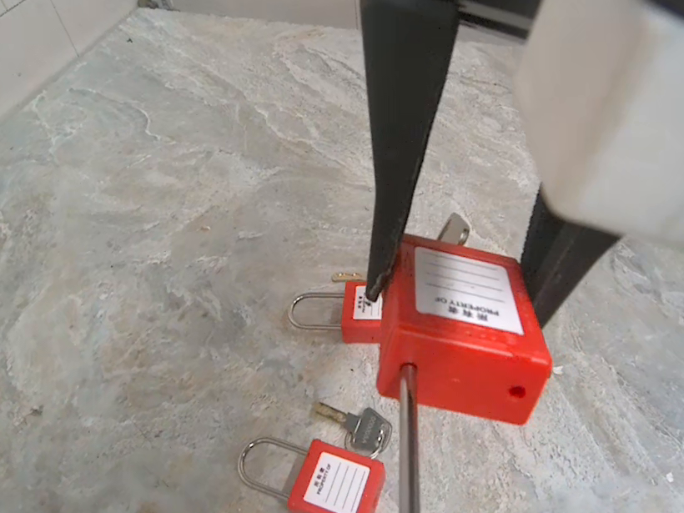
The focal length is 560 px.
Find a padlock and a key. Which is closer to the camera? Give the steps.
Padlock: pixel (457, 306), depth: about 13.8 cm
Key: pixel (368, 431), depth: about 35.2 cm
Depths: 13.8 < 35.2
Closer to the camera: padlock
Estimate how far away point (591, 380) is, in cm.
36.7
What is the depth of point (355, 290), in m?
0.403
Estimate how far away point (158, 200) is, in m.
0.519
